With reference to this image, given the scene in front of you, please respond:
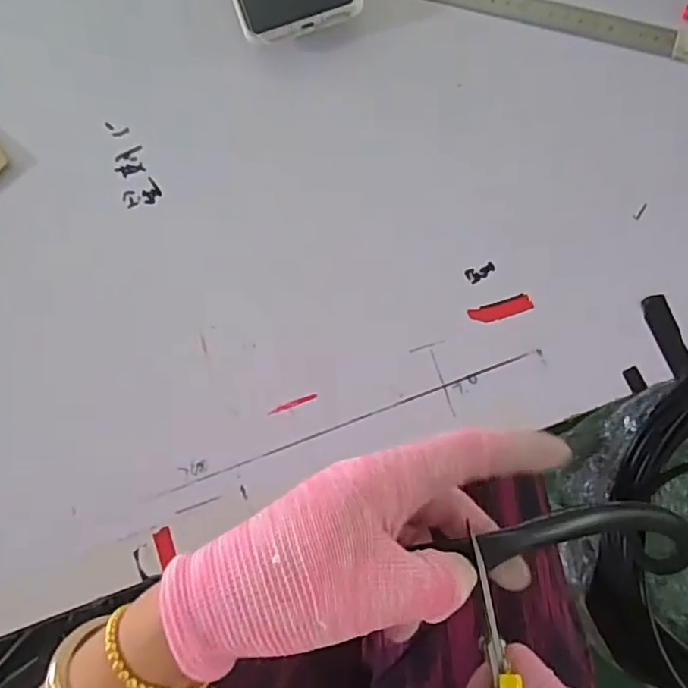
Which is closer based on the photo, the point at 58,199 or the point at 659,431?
the point at 58,199

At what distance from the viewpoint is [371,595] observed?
0.209 meters

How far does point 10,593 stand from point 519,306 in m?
0.417

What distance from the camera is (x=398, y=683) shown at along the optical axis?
0.394 metres

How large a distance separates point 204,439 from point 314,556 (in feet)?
1.093

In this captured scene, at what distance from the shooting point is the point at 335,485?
0.752ft

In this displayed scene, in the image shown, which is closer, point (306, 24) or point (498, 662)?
point (498, 662)

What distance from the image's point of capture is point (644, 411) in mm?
843

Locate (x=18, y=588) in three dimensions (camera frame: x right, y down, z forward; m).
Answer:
(-0.235, 0.183, 0.459)

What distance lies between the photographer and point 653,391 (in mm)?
870

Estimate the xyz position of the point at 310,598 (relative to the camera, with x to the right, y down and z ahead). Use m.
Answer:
(-0.010, 0.092, 0.208)

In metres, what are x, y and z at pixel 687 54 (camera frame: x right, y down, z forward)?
(0.221, -0.183, 0.366)

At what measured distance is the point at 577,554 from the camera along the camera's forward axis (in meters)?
0.867

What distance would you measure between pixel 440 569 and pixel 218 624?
8.1cm

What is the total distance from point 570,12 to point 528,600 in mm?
395

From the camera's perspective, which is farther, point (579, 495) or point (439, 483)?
point (579, 495)

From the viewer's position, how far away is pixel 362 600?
0.683 feet

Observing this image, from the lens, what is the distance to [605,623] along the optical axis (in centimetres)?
86.2

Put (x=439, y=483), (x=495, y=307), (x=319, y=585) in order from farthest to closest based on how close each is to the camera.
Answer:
(x=495, y=307) → (x=439, y=483) → (x=319, y=585)

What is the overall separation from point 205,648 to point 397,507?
8.4 cm

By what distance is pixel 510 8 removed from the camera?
1.299 feet

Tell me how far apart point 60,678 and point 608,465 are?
0.820 metres

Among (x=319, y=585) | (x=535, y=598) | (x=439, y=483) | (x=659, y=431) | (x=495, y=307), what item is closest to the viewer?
(x=319, y=585)
